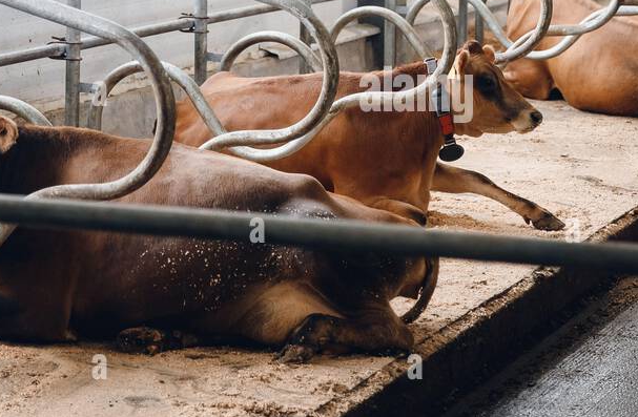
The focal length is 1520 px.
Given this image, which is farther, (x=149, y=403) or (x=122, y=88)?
(x=122, y=88)

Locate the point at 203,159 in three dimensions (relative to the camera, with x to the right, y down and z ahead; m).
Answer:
(-0.35, -0.15, 4.60)

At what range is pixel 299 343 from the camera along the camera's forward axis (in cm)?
433

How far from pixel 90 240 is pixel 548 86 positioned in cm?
449

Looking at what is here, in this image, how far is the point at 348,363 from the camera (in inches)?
170

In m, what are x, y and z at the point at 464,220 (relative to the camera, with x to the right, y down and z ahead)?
(0.56, 0.05, 5.90)

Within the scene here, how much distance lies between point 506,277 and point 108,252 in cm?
150

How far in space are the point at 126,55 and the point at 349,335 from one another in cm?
349

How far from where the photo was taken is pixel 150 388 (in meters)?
4.08

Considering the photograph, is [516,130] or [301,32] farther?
[301,32]

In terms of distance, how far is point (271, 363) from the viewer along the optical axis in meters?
4.28

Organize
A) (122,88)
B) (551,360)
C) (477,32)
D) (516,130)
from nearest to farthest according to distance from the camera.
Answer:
1. (551,360)
2. (516,130)
3. (122,88)
4. (477,32)

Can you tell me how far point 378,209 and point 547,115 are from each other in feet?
10.4

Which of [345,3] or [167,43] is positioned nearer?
[167,43]

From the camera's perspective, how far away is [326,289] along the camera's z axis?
4385 millimetres

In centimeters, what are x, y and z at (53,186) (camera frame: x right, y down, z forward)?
(-73, -6, 421)

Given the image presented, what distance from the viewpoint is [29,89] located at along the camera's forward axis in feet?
22.5

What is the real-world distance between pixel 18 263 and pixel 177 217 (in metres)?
2.24

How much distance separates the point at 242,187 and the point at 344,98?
1.07m

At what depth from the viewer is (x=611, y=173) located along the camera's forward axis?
6661mm

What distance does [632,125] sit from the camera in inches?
305

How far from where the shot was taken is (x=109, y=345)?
4419 mm

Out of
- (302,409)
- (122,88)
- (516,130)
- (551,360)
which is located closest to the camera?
(302,409)
